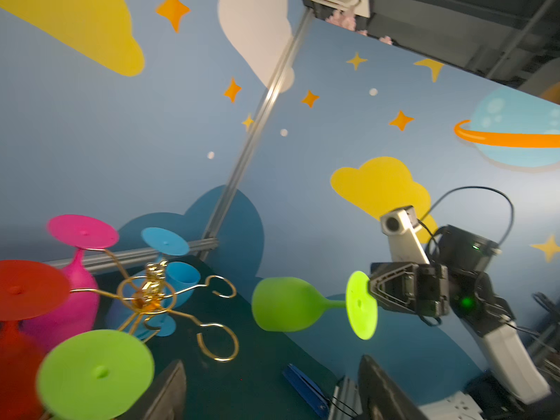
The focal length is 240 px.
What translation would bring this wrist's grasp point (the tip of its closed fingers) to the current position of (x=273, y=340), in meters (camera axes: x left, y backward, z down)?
(0.018, -0.684, 0.359)

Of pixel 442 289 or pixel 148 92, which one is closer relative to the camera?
pixel 442 289

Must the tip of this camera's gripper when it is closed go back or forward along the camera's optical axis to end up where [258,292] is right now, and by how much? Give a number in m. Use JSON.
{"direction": "forward", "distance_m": 0.209}

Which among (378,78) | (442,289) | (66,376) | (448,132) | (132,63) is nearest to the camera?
(66,376)

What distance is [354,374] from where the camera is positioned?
78.7 cm

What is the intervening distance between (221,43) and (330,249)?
648mm

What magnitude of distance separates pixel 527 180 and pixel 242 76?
826 mm

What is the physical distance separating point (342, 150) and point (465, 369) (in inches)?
28.47

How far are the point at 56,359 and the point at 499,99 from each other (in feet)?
3.229

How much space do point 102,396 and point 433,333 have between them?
0.850 metres

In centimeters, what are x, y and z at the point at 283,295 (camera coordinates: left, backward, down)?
(-0.4, -28.4, 10.0)

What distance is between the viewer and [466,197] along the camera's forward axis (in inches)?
27.54

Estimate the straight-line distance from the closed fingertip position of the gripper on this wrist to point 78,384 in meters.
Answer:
0.158

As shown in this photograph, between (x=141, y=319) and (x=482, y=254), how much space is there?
48.9 centimetres

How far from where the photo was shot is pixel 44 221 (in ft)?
1.550

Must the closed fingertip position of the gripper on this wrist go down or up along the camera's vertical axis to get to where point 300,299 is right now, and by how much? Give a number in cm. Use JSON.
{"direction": "down", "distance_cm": 4.3}

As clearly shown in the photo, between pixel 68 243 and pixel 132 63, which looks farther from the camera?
pixel 132 63

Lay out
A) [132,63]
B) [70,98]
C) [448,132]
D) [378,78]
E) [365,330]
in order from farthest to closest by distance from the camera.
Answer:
1. [378,78]
2. [448,132]
3. [132,63]
4. [70,98]
5. [365,330]

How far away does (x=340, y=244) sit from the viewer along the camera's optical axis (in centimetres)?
81.9

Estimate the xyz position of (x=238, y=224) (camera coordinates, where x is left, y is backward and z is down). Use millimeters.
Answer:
(172, -968, 64)

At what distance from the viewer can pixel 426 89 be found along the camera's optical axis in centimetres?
74.4

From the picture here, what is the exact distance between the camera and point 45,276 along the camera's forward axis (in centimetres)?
21.8

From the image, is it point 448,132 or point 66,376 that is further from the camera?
point 448,132

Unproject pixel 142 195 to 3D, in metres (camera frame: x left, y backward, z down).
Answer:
(0.382, -0.646, -0.035)

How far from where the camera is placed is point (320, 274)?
2.763 ft

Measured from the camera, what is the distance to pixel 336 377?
0.798m

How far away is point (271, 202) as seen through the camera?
91.5cm
